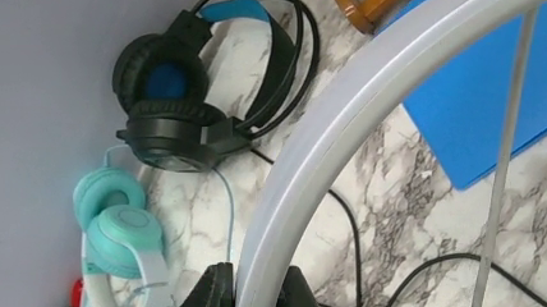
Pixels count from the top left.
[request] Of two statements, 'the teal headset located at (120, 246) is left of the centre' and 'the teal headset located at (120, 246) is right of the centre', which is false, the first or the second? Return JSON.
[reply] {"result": "the second"}
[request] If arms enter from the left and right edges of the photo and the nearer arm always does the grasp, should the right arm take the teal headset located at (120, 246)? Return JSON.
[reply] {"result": "no"}
